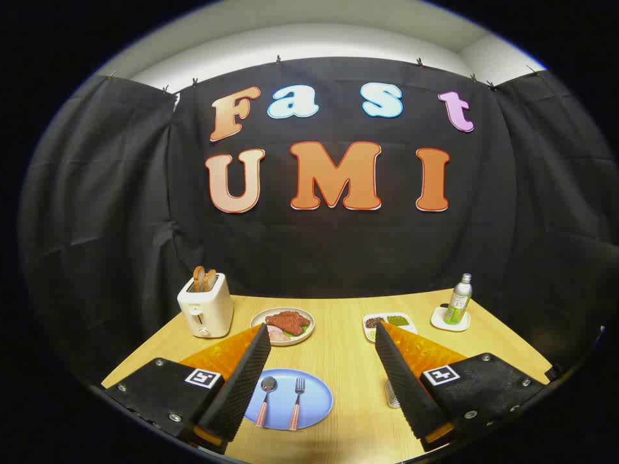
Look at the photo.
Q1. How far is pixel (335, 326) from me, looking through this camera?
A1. 58.2 cm

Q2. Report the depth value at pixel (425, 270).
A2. 81.6 cm

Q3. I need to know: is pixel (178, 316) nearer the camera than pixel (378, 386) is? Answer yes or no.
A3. No

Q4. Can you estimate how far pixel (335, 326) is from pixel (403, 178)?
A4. 67.8 cm

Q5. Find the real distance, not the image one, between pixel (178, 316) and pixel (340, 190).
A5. 81.6 cm

